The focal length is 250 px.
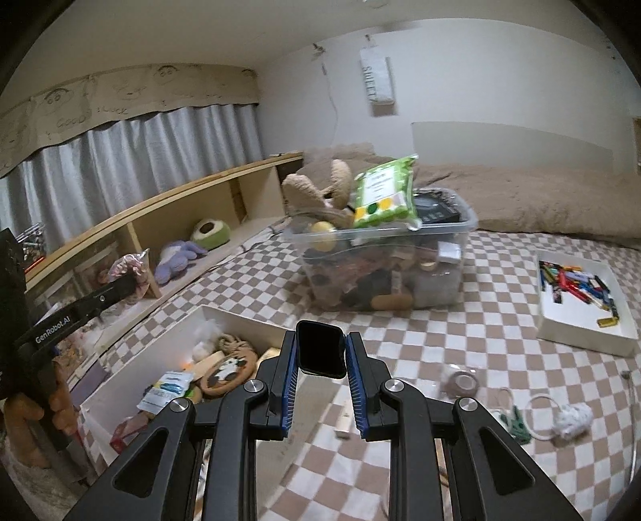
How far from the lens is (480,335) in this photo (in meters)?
0.380

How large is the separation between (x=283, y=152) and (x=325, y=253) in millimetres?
1109

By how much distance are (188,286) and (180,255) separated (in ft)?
0.382

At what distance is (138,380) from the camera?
11.38 inches

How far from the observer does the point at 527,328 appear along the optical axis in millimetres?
353

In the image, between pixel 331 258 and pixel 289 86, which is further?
pixel 289 86

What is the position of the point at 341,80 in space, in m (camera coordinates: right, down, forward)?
(0.092, -0.985, 0.960)

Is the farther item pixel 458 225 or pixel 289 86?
pixel 289 86

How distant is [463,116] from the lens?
31.97 inches

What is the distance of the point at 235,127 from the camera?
3.616 feet

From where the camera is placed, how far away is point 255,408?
0.071 meters

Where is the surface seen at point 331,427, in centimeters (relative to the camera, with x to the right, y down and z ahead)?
(1.3, 21.2, 30.0)

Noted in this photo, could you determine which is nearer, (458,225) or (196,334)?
(458,225)

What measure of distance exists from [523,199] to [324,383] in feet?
2.863

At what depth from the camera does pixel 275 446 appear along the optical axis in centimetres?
21.3

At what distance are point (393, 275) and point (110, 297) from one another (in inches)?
17.83

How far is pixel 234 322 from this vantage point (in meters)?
0.389

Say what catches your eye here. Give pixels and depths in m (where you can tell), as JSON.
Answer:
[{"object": "tan curtain valance", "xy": [120, 96]}, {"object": "hanging white sign", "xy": [377, 80], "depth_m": 0.818}]
